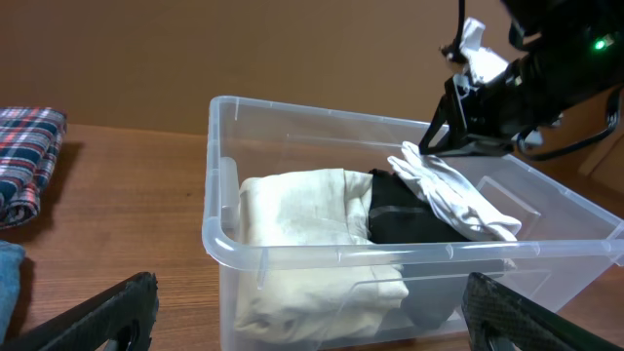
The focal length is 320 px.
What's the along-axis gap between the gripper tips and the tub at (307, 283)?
7.5 cm ahead.

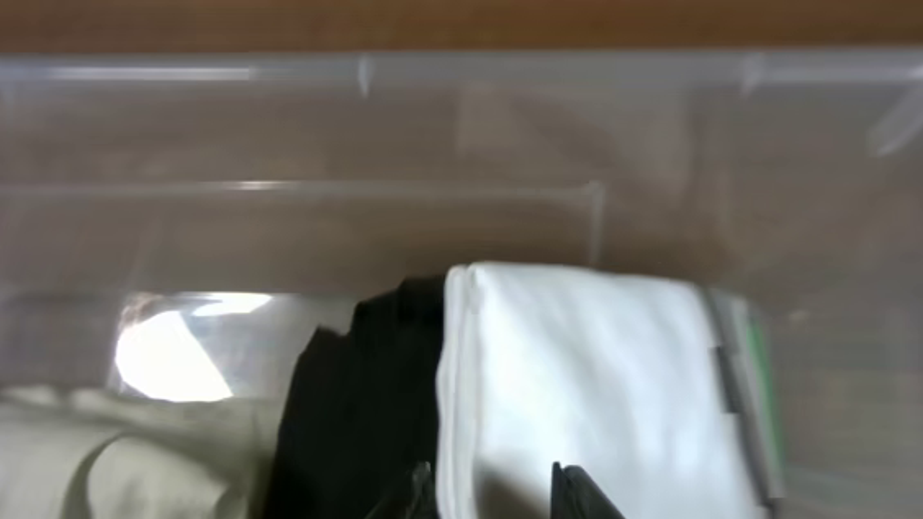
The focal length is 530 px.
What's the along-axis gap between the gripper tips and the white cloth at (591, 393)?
4.6 cm ahead.

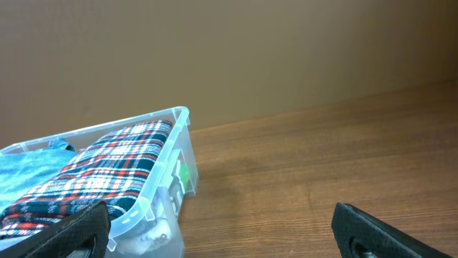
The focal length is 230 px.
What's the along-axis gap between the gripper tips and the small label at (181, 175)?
21.1 cm ahead.

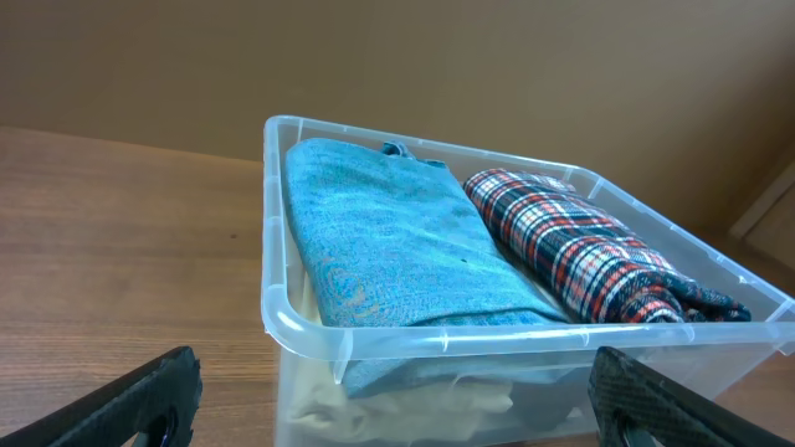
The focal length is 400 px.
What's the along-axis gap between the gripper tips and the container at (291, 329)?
4.9 cm ahead.

